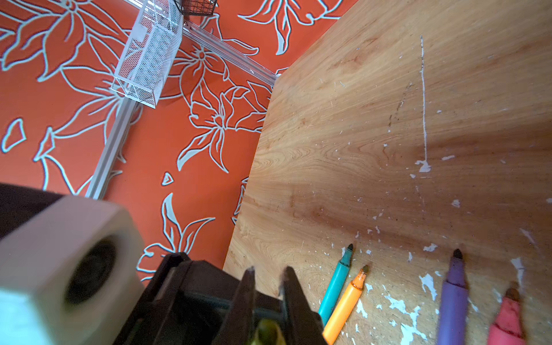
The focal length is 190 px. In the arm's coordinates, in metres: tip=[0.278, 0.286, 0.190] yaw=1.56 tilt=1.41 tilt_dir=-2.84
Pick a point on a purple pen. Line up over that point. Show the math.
Purple pen: pixel (453, 310)
Where the gripper would land: (267, 277)
Error right in the image ≈ 0.003 m
Error up in the image ≈ -0.004 m
Image right, in the arm's axes = (cos(yaw), sin(yaw)) = (cos(1.56), sin(1.56)) = (0.011, 1.000)
Image up, in the arm's axes = (-sin(yaw), cos(yaw)) = (-1.000, 0.011)
Move = error right · image right + error up · image up = 0.003 · (0.011, 1.000) + (-0.004) · (-1.000, 0.011) = (0.004, 0.003) m
Goal = tip + move = (0.278, 0.286) + (0.004, 0.003) = (0.282, 0.289) m
Length of the move = √(0.004² + 0.003²) = 0.005 m
Lined up to begin with (within 0.02 m)? 0.005 < 0.02, so yes
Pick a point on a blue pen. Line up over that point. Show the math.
Blue pen: pixel (343, 265)
Where the gripper would land: (267, 277)
Error right in the image ≈ -0.090 m (as if seen from straight overhead; perspective puts the point's pixel right of the landing spot)
Error up in the image ≈ 0.054 m
Image right, in the arm's axes = (cos(yaw), sin(yaw)) = (cos(1.56), sin(1.56)) = (0.011, 1.000)
Image up, in the arm's axes = (-sin(yaw), cos(yaw)) = (-1.000, 0.011)
Move = error right · image right + error up · image up = -0.090 · (0.011, 1.000) + 0.054 · (-1.000, 0.011) = (-0.055, -0.089) m
Goal = tip + move = (0.278, 0.286) + (-0.055, -0.089) = (0.223, 0.197) m
Length of the move = √((-0.055)² + (-0.089)²) = 0.105 m
Lined up to begin with (within 0.02 m)? 0.105 ≥ 0.02, so no
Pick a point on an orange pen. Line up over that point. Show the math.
Orange pen: pixel (353, 291)
Where the gripper would land: (267, 277)
Error right in the image ≈ -0.084 m (as if seen from straight overhead; perspective puts the point's pixel right of the landing spot)
Error up in the image ≈ 0.025 m (as if seen from straight overhead; perspective puts the point's pixel below the landing spot)
Image right, in the arm's axes = (cos(yaw), sin(yaw)) = (cos(1.56), sin(1.56)) = (0.011, 1.000)
Image up, in the arm's axes = (-sin(yaw), cos(yaw)) = (-1.000, 0.011)
Move = error right · image right + error up · image up = -0.084 · (0.011, 1.000) + 0.025 · (-1.000, 0.011) = (-0.026, -0.084) m
Goal = tip + move = (0.278, 0.286) + (-0.026, -0.084) = (0.252, 0.202) m
Length of the move = √((-0.026)² + (-0.084)²) = 0.088 m
Lined up to begin with (within 0.02 m)? 0.088 ≥ 0.02, so no
